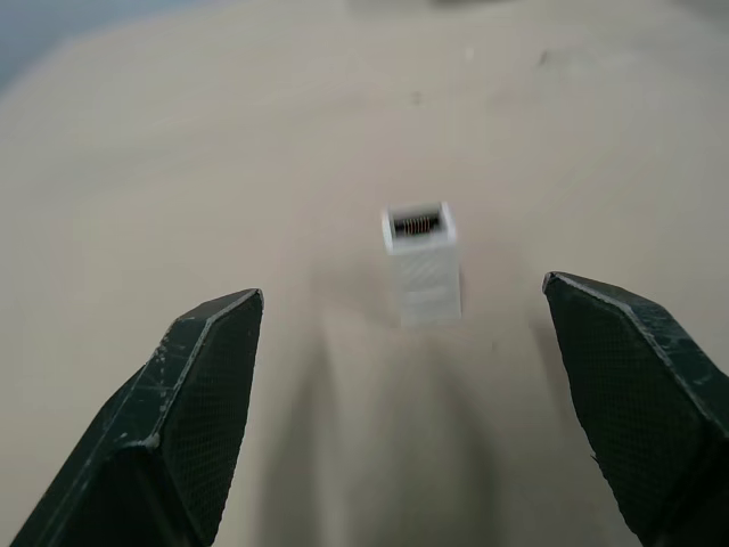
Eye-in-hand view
Looking at this photo, is the point at (344, 452) farther from the camera than the point at (211, 328)? Answer: Yes
Is the point at (573, 398) located more distant from the camera compared to the white coupler near (422, 260)? Answer: No
Which lies at the greater depth: the point at (391, 450) or the point at (228, 301)? Answer: The point at (391, 450)
For this image, determine the depth of the point at (476, 425). Answer: 4.3 inches
6 inches — is the point at (220, 449) closer than that to the camera? Answer: Yes
Estimate, in the real 3D scene, the distance from the point at (211, 328) to the white coupler near (422, 260). Answer: 2.5 inches
